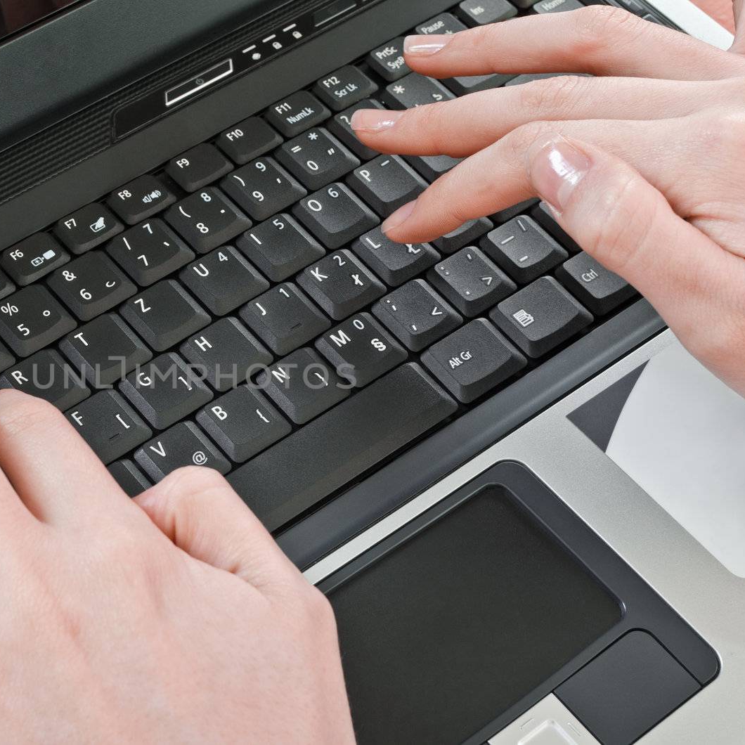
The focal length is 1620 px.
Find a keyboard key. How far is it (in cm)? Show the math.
Pixel: (341, 445)
Edges: (246, 502), (437, 385)
Size in pixels = sqrt((437 - 246)**2 + (502 - 385)**2) = 224 px
True size ~ 6.3 cm
Depth = focal length * true size / size in pixels = 1620 * 6.3 / 224 = 45.6 cm
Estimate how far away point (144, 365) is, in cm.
45.8
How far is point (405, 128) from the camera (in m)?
0.481
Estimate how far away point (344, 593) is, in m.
0.447
